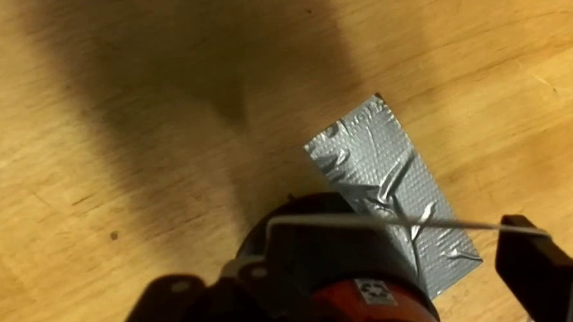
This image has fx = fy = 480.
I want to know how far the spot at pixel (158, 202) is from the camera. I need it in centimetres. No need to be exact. 25 centimeters.
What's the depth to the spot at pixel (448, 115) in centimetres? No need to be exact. 26 centimeters.
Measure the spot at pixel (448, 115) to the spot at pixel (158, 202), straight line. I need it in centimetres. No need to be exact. 16 centimeters.
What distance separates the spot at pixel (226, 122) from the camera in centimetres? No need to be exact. 24 centimeters.
